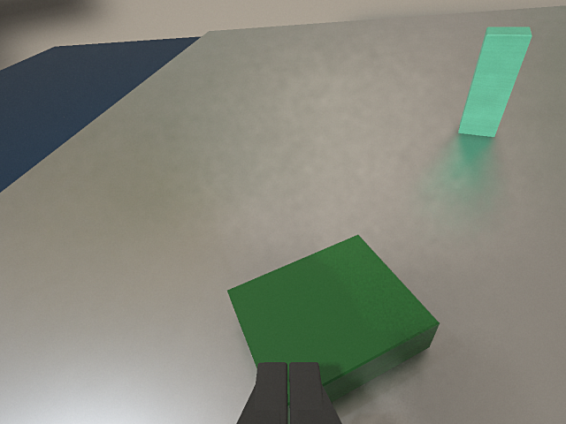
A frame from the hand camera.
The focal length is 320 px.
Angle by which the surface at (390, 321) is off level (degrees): 0
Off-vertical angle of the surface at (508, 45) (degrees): 0
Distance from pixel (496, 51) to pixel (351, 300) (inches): 10
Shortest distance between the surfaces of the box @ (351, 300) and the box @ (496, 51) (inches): 8
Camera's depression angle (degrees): 42
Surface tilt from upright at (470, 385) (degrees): 90
